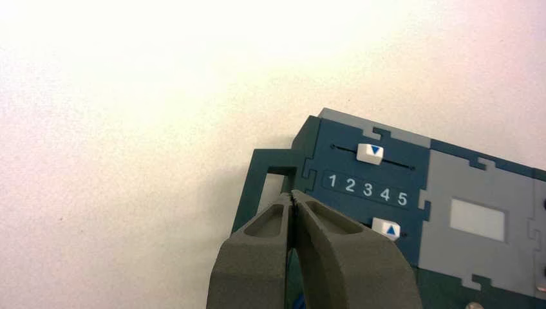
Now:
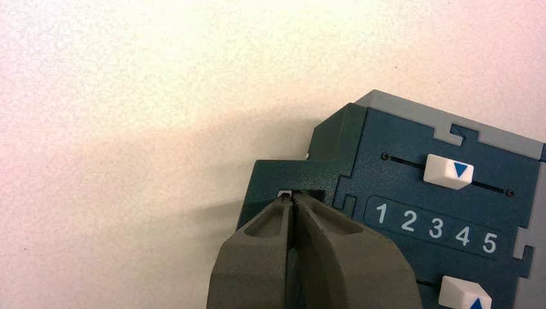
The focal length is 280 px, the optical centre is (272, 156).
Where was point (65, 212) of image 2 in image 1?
[114, 203]
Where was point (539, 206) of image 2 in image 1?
[431, 176]
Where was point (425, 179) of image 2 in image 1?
[357, 158]
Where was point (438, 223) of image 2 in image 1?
[369, 186]
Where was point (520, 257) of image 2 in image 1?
[422, 208]
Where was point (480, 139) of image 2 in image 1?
[391, 136]
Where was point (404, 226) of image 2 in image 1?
[347, 188]
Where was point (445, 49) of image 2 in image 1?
[382, 88]
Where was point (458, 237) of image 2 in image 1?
[382, 195]
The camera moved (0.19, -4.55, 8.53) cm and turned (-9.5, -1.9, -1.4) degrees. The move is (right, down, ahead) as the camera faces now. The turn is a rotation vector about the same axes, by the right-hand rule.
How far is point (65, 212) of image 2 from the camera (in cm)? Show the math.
In image 1: (114, 203)
Lens distortion: small
With the camera's turn undone = (114, 203) rotated by (9.5, 1.9, 1.4) degrees = (127, 152)
Disparity in x = 127 - 65 = 62 px
Pixels from centre = 127 - 272 = -145 px
Depth = (focal length * move right - pixels from centre * move ahead) / disparity = (280 * 0.19 - (-145) * 8.53) / 62 = (53.2 - (-1236.85)) / 62 = 1290.05 / 62 = 20.8 cm
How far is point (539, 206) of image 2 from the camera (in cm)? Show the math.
In image 1: (431, 176)
Lens distortion: small
With the camera's turn undone = (431, 176) rotated by (9.5, 1.9, 1.4) degrees = (444, 133)
Disparity in x = 444 - 539 = -95 px
Pixels from centre = 444 - 272 = 172 px
Depth = (focal length * move right - pixels from centre * move ahead) / disparity = (280 * 0.19 - 172 * 8.53) / (-95) = (53.2 - 1467.16) / (-95) = -1413.96 / (-95) = 14.9 cm
